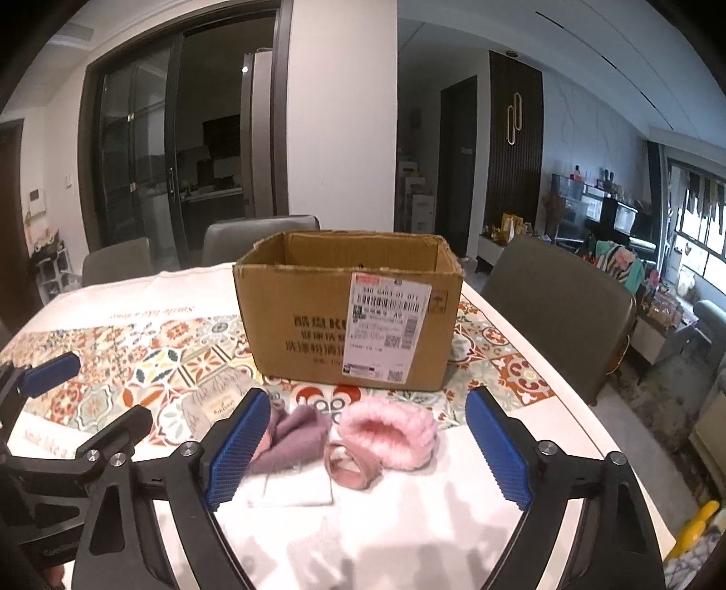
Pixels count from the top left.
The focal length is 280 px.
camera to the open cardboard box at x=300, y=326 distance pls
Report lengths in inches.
The camera is 11.4 in from the open cardboard box at x=300, y=326.
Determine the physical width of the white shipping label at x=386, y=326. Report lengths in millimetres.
I'd estimate 75 mm.
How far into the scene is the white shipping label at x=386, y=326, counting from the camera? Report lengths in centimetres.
Roughly 27.8 cm.
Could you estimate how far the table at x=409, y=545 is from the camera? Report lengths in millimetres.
The camera is 166 mm from the table at x=409, y=545.
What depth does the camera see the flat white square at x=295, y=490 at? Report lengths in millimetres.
Depth: 209 mm.
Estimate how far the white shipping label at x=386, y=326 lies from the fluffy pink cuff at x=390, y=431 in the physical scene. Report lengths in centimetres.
About 10.3 cm apart.
